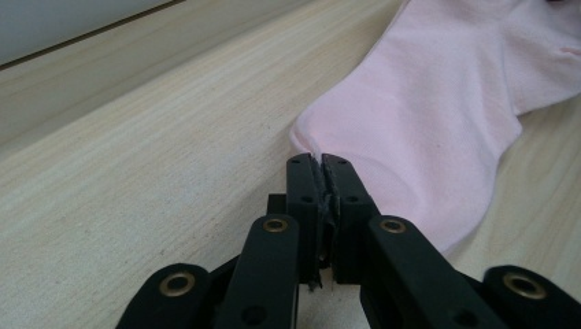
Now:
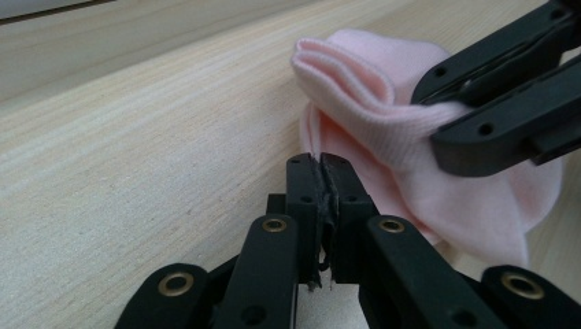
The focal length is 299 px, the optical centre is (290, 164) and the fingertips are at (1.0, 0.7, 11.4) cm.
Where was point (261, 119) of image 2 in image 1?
[248, 139]
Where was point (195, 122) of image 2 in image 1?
[169, 157]
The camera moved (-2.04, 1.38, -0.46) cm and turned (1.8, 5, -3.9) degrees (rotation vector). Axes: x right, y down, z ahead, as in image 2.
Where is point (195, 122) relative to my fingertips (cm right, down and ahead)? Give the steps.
In image 1: (169, 157)
Lens distortion: small
With the camera's turn undone = (169, 157) rotated by (-1.8, -5, 3.9) degrees = (138, 157)
Shift in x = 138 - 195 = -57 px
Pixels from centre = 138 - 290 = -152 px
Depth = (focal length × move right - pixels from centre × move ahead) / shift = (299 × (-2.04) - (-152) × (-0.46)) / (-57) = (-609.96 - 69.92) / (-57) = -679.88 / (-57) = 11.9 cm
Right of the camera = (x - centre x) × depth / focal length = (195 - 290) × 11.9 / 299 = -3.8 cm
Down from the camera = (y - centre y) × depth / focal length = (122 - 164) × 11.9 / 299 = -1.7 cm
Offset = (right, down, depth) - fingertips = (-3.8, -1.7, 11.9) - (1.0, 0.7, 11.4) = (-4.8, -2.4, 0.5) cm
Between the fingers? no
